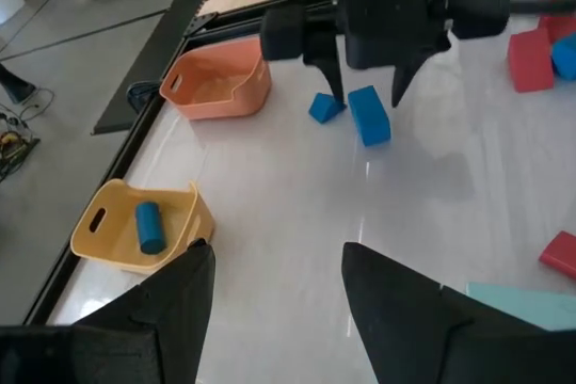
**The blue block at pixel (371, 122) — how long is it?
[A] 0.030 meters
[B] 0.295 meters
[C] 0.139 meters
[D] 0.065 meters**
D

